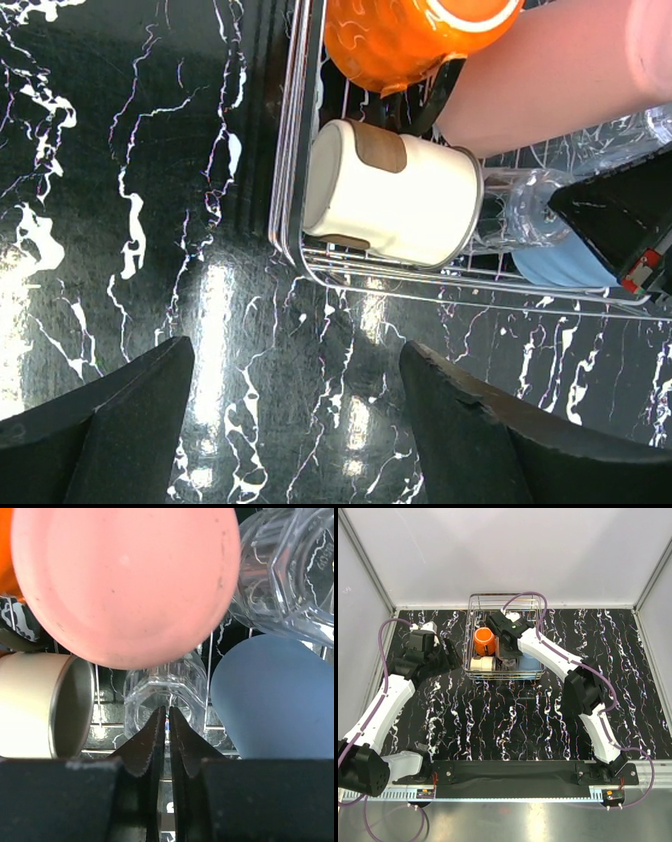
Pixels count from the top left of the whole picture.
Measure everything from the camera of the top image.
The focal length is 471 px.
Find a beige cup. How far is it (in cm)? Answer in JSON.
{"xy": [392, 193], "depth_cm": 24.3}
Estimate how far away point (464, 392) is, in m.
0.100
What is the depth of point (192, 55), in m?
0.289
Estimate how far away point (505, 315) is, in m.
0.408
